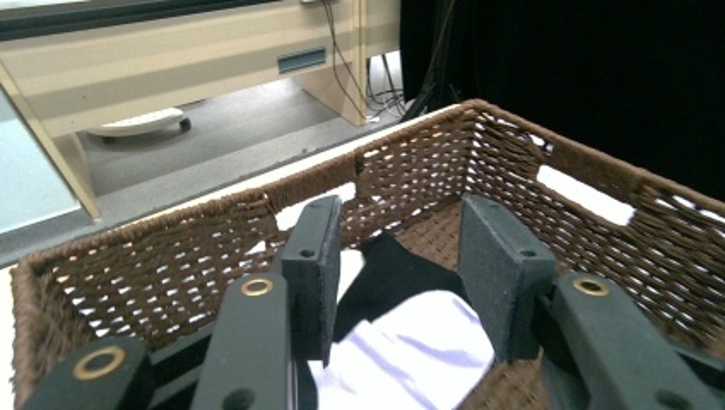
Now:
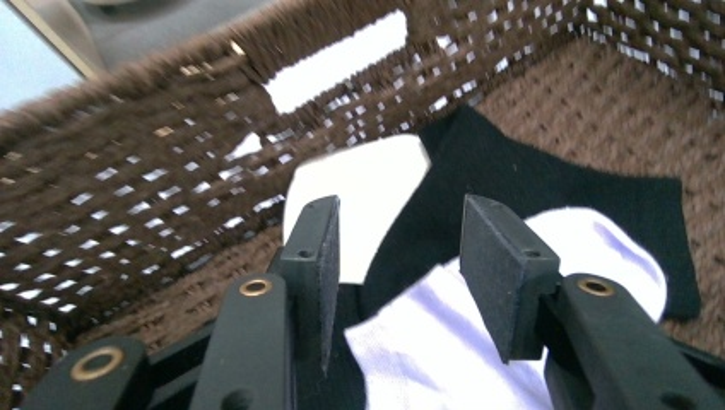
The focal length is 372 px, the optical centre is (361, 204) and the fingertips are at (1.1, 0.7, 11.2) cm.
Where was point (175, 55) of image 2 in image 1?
[236, 197]
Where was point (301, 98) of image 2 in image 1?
[293, 223]
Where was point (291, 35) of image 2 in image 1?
[293, 190]
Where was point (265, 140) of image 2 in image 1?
[269, 245]
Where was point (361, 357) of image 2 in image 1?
[318, 381]
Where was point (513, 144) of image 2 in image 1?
[412, 255]
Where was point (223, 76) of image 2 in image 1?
[255, 208]
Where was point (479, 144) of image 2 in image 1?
[391, 254]
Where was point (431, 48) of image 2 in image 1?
[369, 201]
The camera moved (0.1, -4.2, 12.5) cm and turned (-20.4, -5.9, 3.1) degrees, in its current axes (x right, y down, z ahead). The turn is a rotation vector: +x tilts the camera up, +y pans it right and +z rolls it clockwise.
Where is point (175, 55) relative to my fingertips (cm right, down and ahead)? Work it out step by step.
In image 1: (236, 197)
Lens distortion: small
With the camera's turn undone = (236, 197) rotated by (20.4, 5.9, -3.1) degrees = (267, 66)
Parallax in x = 267 - 175 = 92 px
Pixels from centre = 267 - 361 = -94 px
Depth = (focal length * move right - pixels from centre * move ahead) / parallax = (372 * 0.1 - (-94) * 12.5) / 92 = (37.2 - (-1175)) / 92 = 1212.2 / 92 = 13.2 cm
Right of the camera = (x - centre x) * depth / focal length = (175 - 361) * 13.2 / 372 = -6.6 cm
Down from the camera = (y - centre y) * depth / focal length = (55 - 204) * 13.2 / 372 = -5.3 cm
Offset = (right, down, depth) - fingertips = (-6.6, -5.3, 13.2) - (1.1, 0.7, 11.2) = (-7.7, -6.0, 2.0) cm
Between the fingers? no
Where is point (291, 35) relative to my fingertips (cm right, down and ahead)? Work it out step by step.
In image 1: (293, 190)
Lens distortion: small
With the camera's turn undone = (293, 190) rotated by (20.4, 5.9, -3.1) degrees = (324, 54)
Parallax in x = 324 - 291 = 33 px
Pixels from centre = 324 - 361 = -37 px
Depth = (focal length * move right - pixels from centre * move ahead) / parallax = (372 * 0.1 - (-37) * 12.5) / 33 = (37.2 - (-462.5)) / 33 = 499.7 / 33 = 15.1 cm
Right of the camera = (x - centre x) * depth / focal length = (291 - 361) * 15.1 / 372 = -2.8 cm
Down from the camera = (y - centre y) * depth / focal length = (35 - 204) * 15.1 / 372 = -6.9 cm
Offset = (right, down, depth) - fingertips = (-2.8, -6.9, 15.1) - (1.1, 0.7, 11.2) = (-3.9, -7.6, 3.9) cm
Between the fingers? no
